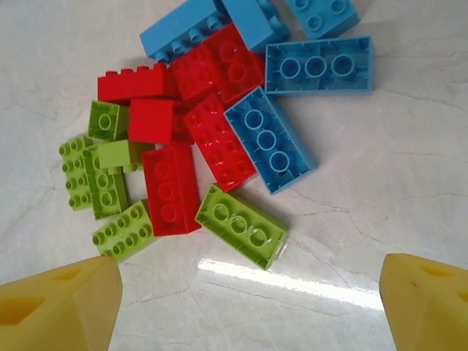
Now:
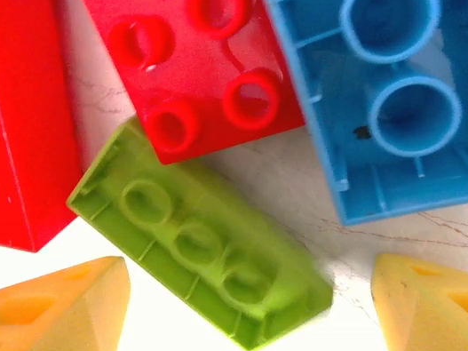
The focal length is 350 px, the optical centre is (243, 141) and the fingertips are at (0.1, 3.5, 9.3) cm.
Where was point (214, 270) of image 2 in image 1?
[246, 235]
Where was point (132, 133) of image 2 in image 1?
[213, 187]
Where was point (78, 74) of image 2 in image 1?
[198, 177]
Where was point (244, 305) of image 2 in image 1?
[259, 247]
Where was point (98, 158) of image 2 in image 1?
[204, 199]
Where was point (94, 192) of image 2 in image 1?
[203, 213]
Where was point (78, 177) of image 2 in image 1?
[198, 207]
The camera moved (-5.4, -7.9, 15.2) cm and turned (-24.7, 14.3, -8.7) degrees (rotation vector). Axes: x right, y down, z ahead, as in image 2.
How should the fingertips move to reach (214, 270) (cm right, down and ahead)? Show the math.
Same point in image 1: (246, 235)
Lens distortion: small
With the camera's turn undone = (246, 235) rotated by (24.7, -14.3, 8.7) degrees = (154, 74)
Parallax in y = 74 - 270 = -196 px
Pixels from centre = 74 - 141 = -67 px
Depth = (focal length × move down - pixels from centre × move ahead) / parallax = (350 × (-7.9) - (-67) × 15.2) / (-196) = (-2765 - (-1018.4)) / (-196) = -1746.6 / (-196) = 8.9 cm
Right of the camera = (x - centre x) × depth / focal length = (214 - 243) × 8.9 / 350 = -0.7 cm
Down from the camera = (y - centre y) × depth / focal length = (270 - 141) × 8.9 / 350 = 3.3 cm
From the fingertips = (right, down, depth) - fingertips = (-0.7, 3.3, 8.9) - (0.1, 3.5, 9.3) = (-0.8, -0.2, -0.4) cm
Between the fingers? yes
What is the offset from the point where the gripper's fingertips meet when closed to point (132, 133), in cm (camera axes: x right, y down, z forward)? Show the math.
Same point in image 1: (213, 187)
Lens distortion: small
With the camera's turn undone = (213, 187) rotated by (24.7, -14.3, 8.7) degrees = (122, 17)
Parallax in y = 17 - 133 = -116 px
Pixels from centre = 17 - 141 = -124 px
Depth = (focal length × move down - pixels from centre × move ahead) / parallax = (350 × (-7.9) - (-124) × 15.2) / (-116) = (-2765 - (-1884.8)) / (-116) = -880.2 / (-116) = 7.6 cm
Right of the camera = (x - centre x) × depth / focal length = (132 - 243) × 7.6 / 350 = -2.4 cm
Down from the camera = (y - centre y) × depth / focal length = (133 - 141) × 7.6 / 350 = -0.2 cm
From the fingertips = (right, down, depth) - fingertips = (-2.4, -0.2, 7.6) - (0.1, 3.5, 9.3) = (-2.5, -3.7, -1.7) cm
Between the fingers? no
